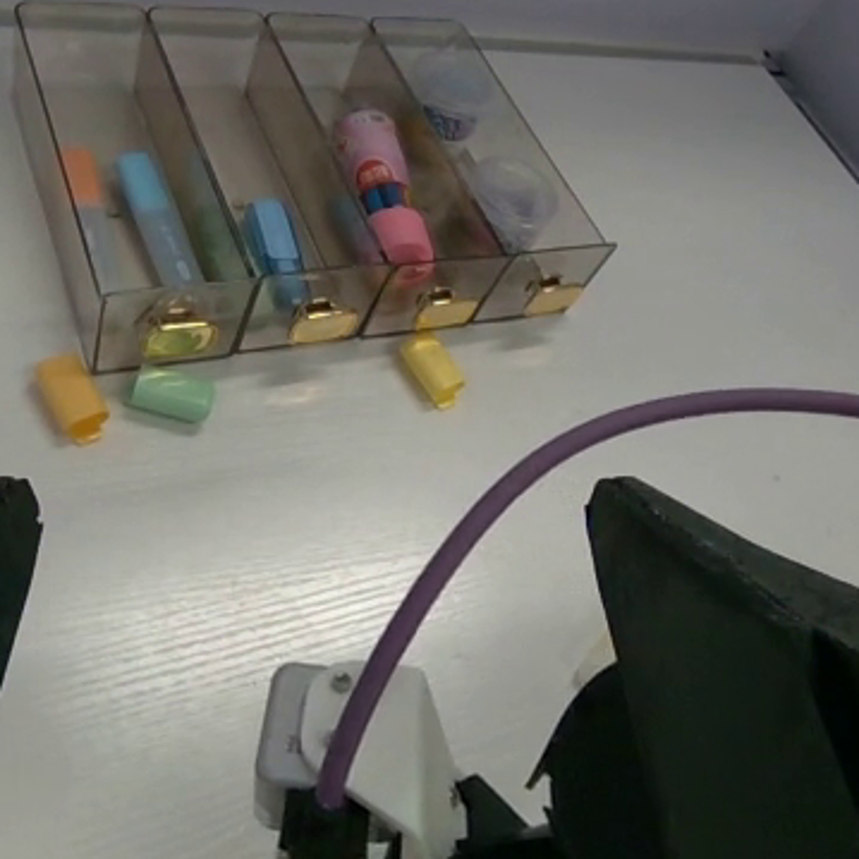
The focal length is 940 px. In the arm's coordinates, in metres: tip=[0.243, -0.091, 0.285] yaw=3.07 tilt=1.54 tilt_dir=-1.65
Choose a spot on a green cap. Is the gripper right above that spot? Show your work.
Green cap: pixel (161, 391)
Going straight down, the gripper lands at: (120, 848)
Error right in the image ≈ -0.011 m (measured parallel to the ground, though from here the point appears right of the landing spot)
Error up in the image ≈ 0.204 m
Image right, in the arm's axes = (cos(yaw), sin(yaw)) = (cos(3.07), sin(3.07)) = (-0.997, 0.072)
Image up, in the arm's axes = (-sin(yaw), cos(yaw)) = (-0.072, -0.997)
Move = error right × image right + error up × image up = -0.011 × (-0.997, 0.072) + 0.204 × (-0.072, -0.997) = (-0.004, -0.204) m
New position = tip + move = (0.243, -0.091) + (-0.004, -0.204) = (0.239, -0.295) m
Length of the move = √((-0.004)² + (-0.204)²) = 0.204 m
Lined up (within 0.02 m)? 0.204 ≥ 0.02, so no
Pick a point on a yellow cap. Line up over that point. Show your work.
Yellow cap: pixel (70, 398)
Going straight down, the gripper lands at: (120, 848)
Error right in the image ≈ -0.053 m
Error up in the image ≈ 0.190 m
Image right, in the arm's axes = (cos(yaw), sin(yaw)) = (cos(3.07), sin(3.07)) = (-0.997, 0.072)
Image up, in the arm's axes = (-sin(yaw), cos(yaw)) = (-0.072, -0.997)
Move = error right × image right + error up × image up = -0.053 × (-0.997, 0.072) + 0.190 × (-0.072, -0.997) = (0.039, -0.193) m
New position = tip + move = (0.243, -0.091) + (0.039, -0.193) = (0.282, -0.284) m
Length of the move = √(0.039² + (-0.193)²) = 0.197 m
Lined up before the move (within 0.02 m)? 0.197 ≥ 0.02, so no
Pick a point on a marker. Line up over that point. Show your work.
Marker: pixel (151, 206)
Going straight down, the gripper lands at: (120, 848)
Error right in the image ≈ -0.031 m (measured parallel to the ground, though from here the point appears right of the landing spot)
Error up in the image ≈ 0.324 m
Image right, in the arm's axes = (cos(yaw), sin(yaw)) = (cos(3.07), sin(3.07)) = (-0.997, 0.072)
Image up, in the arm's axes = (-sin(yaw), cos(yaw)) = (-0.072, -0.997)
Move = error right × image right + error up × image up = -0.031 × (-0.997, 0.072) + 0.324 × (-0.072, -0.997) = (0.008, -0.325) m
New position = tip + move = (0.243, -0.091) + (0.008, -0.325) = (0.251, -0.416) m
Length of the move = √(0.008² + (-0.325)²) = 0.325 m
Lined up before the move (within 0.02 m)? 0.325 ≥ 0.02, so no
